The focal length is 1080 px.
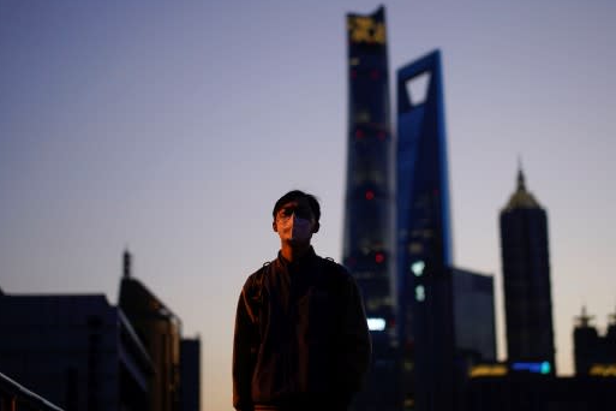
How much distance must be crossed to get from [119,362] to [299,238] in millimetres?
73471

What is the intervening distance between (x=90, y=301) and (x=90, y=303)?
0.25m

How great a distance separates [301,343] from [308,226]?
1.98 ft

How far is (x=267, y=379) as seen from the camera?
5.42 meters

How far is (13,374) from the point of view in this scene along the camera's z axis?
7409 centimetres

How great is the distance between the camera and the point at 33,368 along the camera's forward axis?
7550 centimetres

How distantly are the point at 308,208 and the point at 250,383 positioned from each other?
961 mm

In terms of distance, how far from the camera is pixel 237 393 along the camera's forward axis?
5.60 meters

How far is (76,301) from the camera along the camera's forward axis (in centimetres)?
7845

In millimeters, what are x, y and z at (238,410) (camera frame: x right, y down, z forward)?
(-359, 1055, 5568)

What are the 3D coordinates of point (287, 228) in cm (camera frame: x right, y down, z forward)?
(-11, 12, 556)

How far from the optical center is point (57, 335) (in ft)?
252

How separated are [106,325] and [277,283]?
72283 mm

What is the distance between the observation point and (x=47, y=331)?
252 feet

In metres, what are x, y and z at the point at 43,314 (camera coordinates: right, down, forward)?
(-18.73, 7.71, 76.95)

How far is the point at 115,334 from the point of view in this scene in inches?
3002

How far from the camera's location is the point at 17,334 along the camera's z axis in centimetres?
7683

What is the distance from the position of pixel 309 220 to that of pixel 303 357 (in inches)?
28.2
